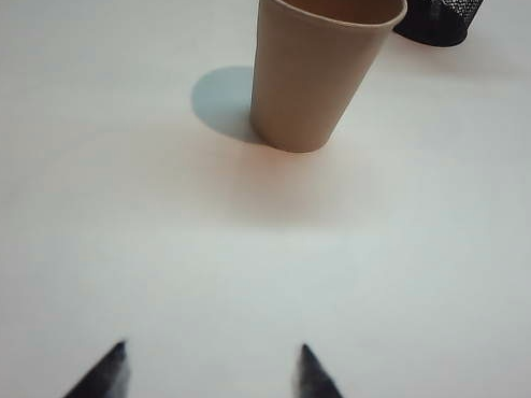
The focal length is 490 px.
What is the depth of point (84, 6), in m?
0.35
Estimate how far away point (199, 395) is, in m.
0.19
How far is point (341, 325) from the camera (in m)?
0.22
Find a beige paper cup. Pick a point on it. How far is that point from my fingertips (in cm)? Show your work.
Where the fingertips would meet: pixel (211, 363), depth ≈ 9.5 cm
Beige paper cup: pixel (304, 15), depth ≈ 22.0 cm
Forward = object depth - fingertip depth = 22.0 - 9.5 = 12.5 cm
Right of the fingertips ≈ 3.0 cm
Down from the fingertips ≈ -10.7 cm
Total distance = sqrt(forward^2 + right^2 + down^2) = sqrt(12.5^2 + 3.0^2 + (-10.7)^2) = 16.7 cm
